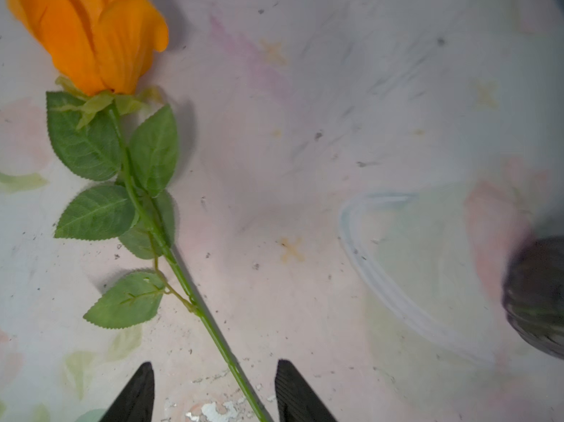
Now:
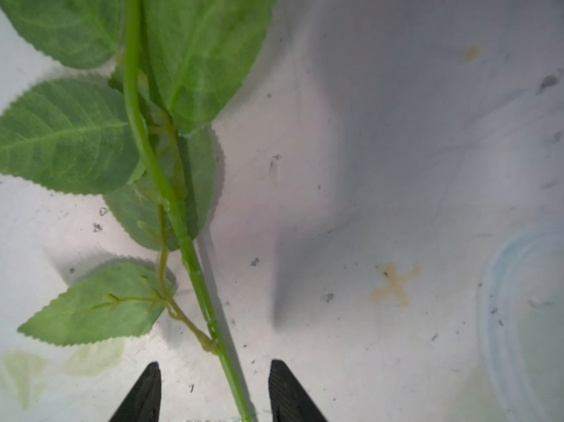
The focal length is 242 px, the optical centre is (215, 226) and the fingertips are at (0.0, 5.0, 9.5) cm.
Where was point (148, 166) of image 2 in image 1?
[140, 213]
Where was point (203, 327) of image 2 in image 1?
[186, 297]
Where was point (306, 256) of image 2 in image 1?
[235, 245]
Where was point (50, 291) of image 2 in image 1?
[93, 301]
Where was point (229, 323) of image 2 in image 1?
[203, 297]
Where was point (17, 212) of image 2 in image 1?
[72, 258]
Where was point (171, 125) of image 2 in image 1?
[147, 194]
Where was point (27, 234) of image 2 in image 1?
[78, 269]
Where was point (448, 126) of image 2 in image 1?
[281, 164]
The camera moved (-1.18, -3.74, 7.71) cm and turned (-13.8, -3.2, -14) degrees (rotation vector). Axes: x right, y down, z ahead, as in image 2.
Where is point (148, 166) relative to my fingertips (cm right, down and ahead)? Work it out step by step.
Match in image 1: (140, 213)
Lens distortion: small, but non-square pixels can throw off triangulation
Depth by eye ≈ 7.9 cm
Right of the camera = (x − centre x) × depth / focal length = (148 − 215) × 7.9 / 242 = -2.2 cm
Down from the camera = (y − centre y) × depth / focal length = (166 − 226) × 7.9 / 242 = -2.0 cm
Offset = (right, down, depth) − fingertips = (-2.2, -2.0, 7.9) − (0.0, 5.0, 9.5) = (-2.2, -7.0, -1.6) cm
If I closed now, would that point be between the fingertips? no
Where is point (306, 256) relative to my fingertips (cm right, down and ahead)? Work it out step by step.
Match in image 1: (235, 245)
Lens distortion: small
With the camera's turn undone = (235, 245) rotated by (13.8, 3.2, 14) degrees = (251, 193)
Parallax in y = 193 − 256 = -63 px
Pixels from centre = 193 − 226 = -33 px
Depth = (focal length × move down − pixels from centre × move ahead) / parallax = (242 × (-3.74) − (-33) × 7.71) / (-63) = (-905.08 − (-254.43)) / (-63) = -650.65 / (-63) = 10.3 cm
Right of the camera = (x − centre x) × depth / focal length = (306 − 215) × 10.3 / 242 = 3.9 cm
Down from the camera = (y − centre y) × depth / focal length = (256 − 226) × 10.3 / 242 = 1.3 cm
Offset = (right, down, depth) − fingertips = (3.9, 1.3, 10.3) − (0.0, 5.0, 9.5) = (3.9, -3.7, 0.8) cm
If I closed now, would that point be between the fingertips? no
